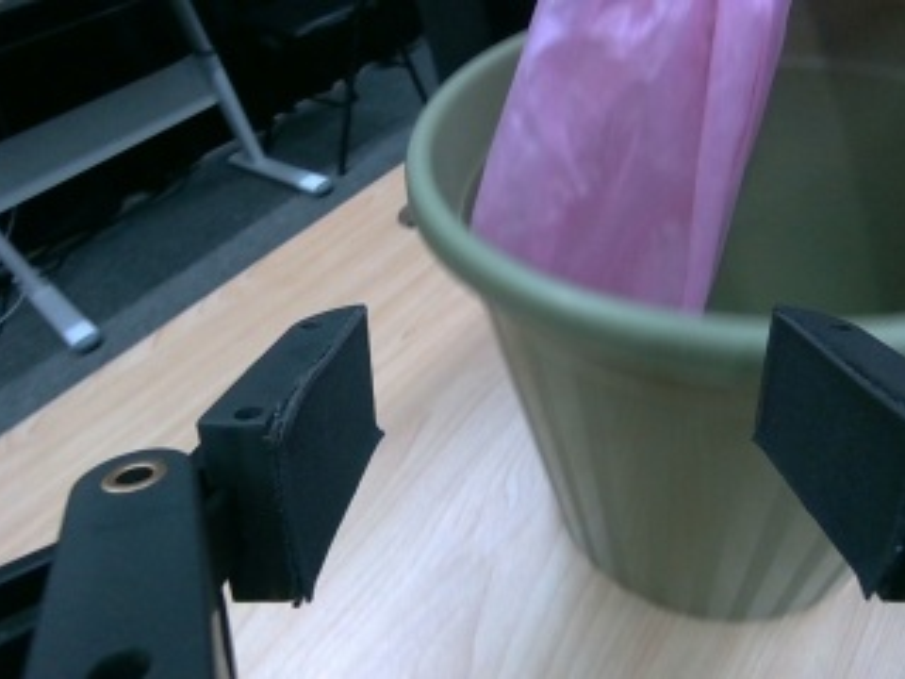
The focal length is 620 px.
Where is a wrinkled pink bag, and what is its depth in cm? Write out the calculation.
Pixel: (632, 120)
Edges: (510, 91), (746, 161)
Apparent size = √((746 - 510)² + (161 - 91)²) = 246 px
Physical size ≈ 7.9 cm
Distance from the camera = focal length · physical size / apparent size = 620 · 7.9 / 246 = 19.9 cm
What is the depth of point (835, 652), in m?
0.252
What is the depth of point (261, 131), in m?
2.208
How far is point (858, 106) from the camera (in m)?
0.256
